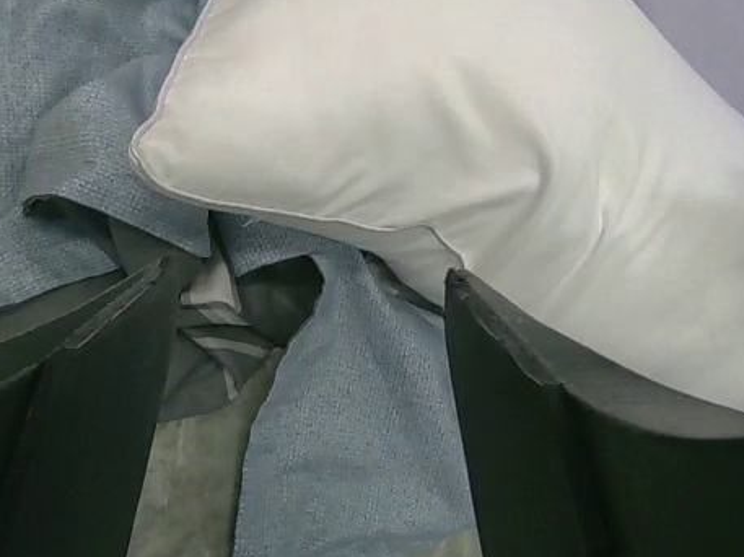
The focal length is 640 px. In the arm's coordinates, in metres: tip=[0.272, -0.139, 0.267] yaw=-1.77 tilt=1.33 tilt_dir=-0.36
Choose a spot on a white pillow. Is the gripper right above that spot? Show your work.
White pillow: pixel (412, 80)
Where the gripper would land: (73, 383)
Gap right in the picture: about 0.079 m
Gap up in the picture: about 0.114 m
Picture right, in the arm's axes = (cos(yaw), sin(yaw)) = (cos(-1.77), sin(-1.77)) = (-0.198, -0.980)
Picture up, in the arm's axes = (-sin(yaw), cos(yaw)) = (0.980, -0.198)
Move = gap right * picture right + gap up * picture up = 0.079 * (-0.198, -0.980) + 0.114 * (0.980, -0.198) = (0.096, -0.100) m
New position = tip + move = (0.272, -0.139) + (0.096, -0.100) = (0.368, -0.239) m
Length of the move = sqrt(0.096^2 + (-0.100)^2) = 0.139 m
Lined up (within 0.02 m)? 0.139 >= 0.02, so no
